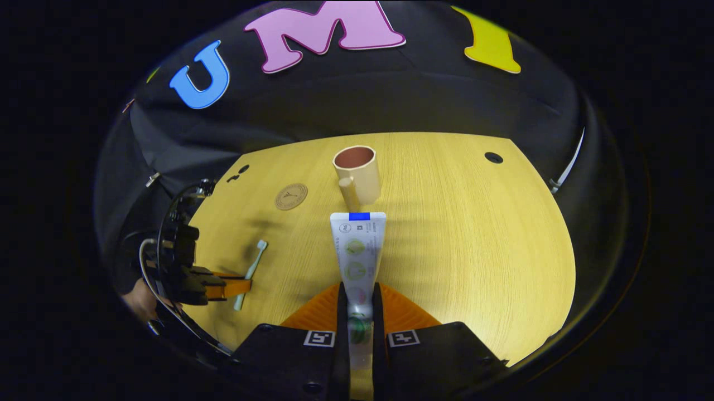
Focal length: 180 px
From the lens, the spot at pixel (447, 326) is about 2.4 in away.
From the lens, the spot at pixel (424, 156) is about 16.5 in away.
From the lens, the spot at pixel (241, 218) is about 16.0 in away.
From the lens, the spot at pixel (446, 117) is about 16.3 in away.
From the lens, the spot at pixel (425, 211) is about 12.2 in away.
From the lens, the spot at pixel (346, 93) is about 15.4 in away.
